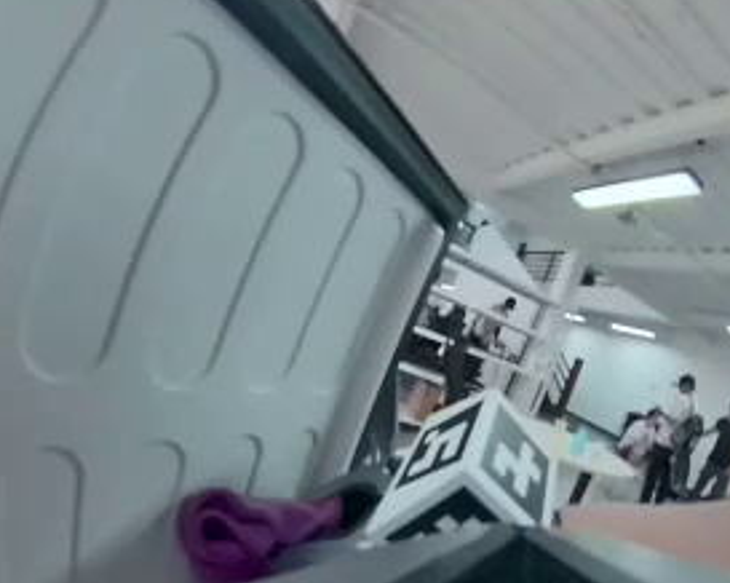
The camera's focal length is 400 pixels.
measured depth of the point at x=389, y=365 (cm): 31.8
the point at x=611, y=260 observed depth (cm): 373.8
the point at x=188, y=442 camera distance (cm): 21.5
